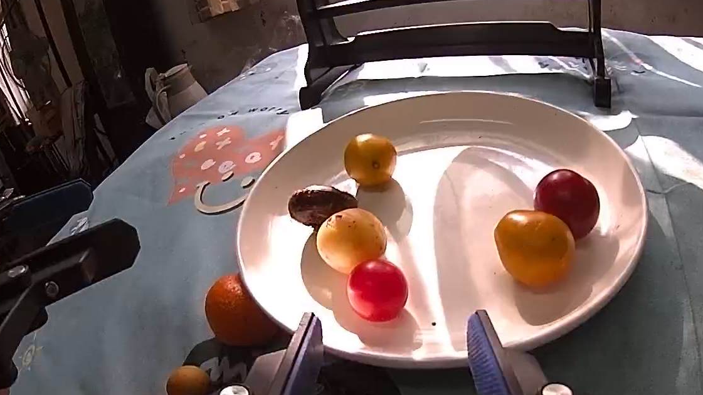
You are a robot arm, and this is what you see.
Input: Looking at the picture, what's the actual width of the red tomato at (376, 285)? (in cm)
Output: About 3.0 cm.
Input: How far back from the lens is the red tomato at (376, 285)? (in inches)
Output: About 7.1 in.
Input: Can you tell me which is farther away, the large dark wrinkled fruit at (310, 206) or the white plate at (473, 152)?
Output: The white plate.
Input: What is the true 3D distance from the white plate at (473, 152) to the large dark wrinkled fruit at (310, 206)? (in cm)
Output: About 13.6 cm.
